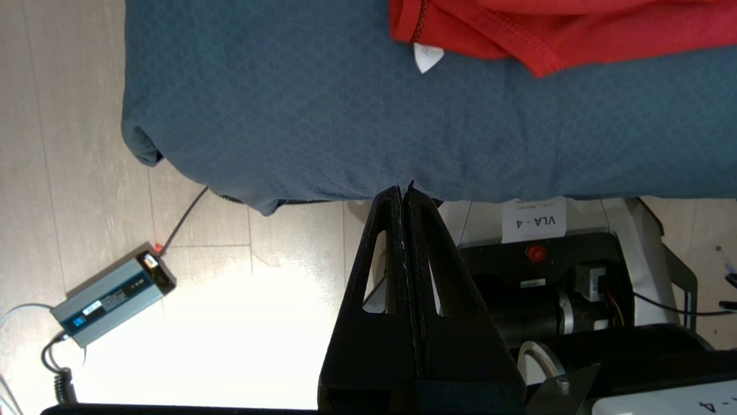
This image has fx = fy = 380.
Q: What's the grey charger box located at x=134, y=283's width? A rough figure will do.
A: About 12 cm.
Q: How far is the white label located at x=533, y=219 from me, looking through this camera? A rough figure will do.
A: Its depth is about 57 cm.
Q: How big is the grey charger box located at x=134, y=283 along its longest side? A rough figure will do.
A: It comes to about 27 cm.
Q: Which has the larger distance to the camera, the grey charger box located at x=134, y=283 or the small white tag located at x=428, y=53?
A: The more distant is the grey charger box.
